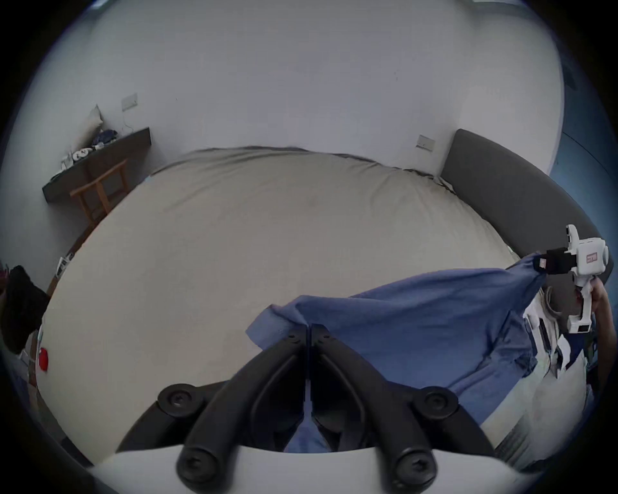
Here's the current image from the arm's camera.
What's the z-distance of the spot at pixel x=379, y=224 from the camera?
53.5 cm
What distance is there between the spot at pixel x=176, y=172 and the spot at pixel x=379, y=224?
90.4 cm
Q: distance between the spot at pixel x=219, y=304 and the spot at pixel x=173, y=113?
130.0 cm
Tell me the distance between the spot at pixel x=329, y=92 and the spot at pixel x=349, y=91.
12.7 cm
Find the distance between the spot at pixel x=219, y=304 and the camera.
28.3 cm
How far is the spot at pixel x=173, y=113 from where the picture was taken?
74.7 cm
Tell me how far into the scene the spot at pixel x=230, y=296 sits, measured from the camera.
29.9 cm
